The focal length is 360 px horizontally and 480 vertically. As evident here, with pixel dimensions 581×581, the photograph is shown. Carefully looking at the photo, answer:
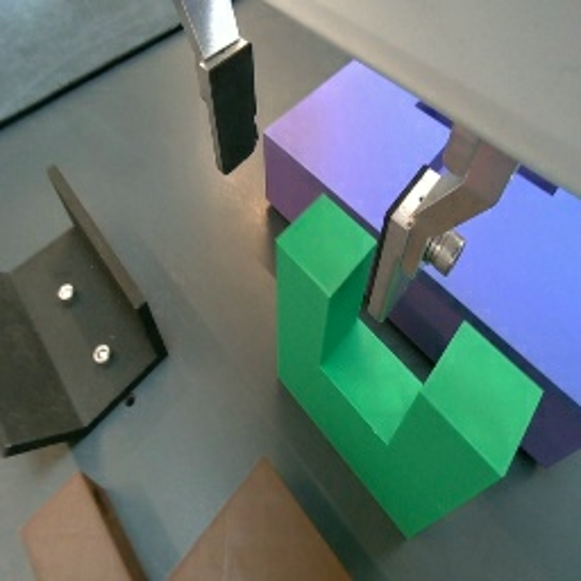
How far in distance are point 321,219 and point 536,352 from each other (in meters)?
0.122

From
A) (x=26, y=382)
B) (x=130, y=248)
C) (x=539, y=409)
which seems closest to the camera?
(x=539, y=409)

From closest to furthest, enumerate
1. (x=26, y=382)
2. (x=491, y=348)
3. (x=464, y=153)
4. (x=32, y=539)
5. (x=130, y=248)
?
1. (x=464, y=153)
2. (x=491, y=348)
3. (x=32, y=539)
4. (x=26, y=382)
5. (x=130, y=248)

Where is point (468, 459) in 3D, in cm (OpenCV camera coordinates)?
(6.0, 4.2, 11.5)

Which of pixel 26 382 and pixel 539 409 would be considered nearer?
pixel 539 409

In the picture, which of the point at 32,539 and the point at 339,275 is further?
the point at 32,539

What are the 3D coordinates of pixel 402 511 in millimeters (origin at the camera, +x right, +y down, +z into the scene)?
(59, 83, 175)

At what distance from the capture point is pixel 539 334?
0.180 meters

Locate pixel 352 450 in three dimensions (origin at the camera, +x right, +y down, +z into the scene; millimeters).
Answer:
(37, 64, 189)

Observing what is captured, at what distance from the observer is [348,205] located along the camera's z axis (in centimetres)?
22.1

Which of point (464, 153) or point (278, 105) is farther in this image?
point (278, 105)

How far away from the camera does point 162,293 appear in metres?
0.256

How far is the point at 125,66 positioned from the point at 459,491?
42.7 centimetres

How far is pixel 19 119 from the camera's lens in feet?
1.140

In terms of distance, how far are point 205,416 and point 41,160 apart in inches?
9.81

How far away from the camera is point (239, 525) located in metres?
0.163

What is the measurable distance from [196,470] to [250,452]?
0.032 meters

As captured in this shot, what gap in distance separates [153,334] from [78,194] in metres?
0.154

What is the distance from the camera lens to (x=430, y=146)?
0.245 meters

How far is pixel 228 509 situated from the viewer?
0.166 metres

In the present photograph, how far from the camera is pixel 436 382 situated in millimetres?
120

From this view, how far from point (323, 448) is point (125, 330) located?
141 millimetres

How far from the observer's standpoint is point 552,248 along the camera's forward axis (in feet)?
0.672
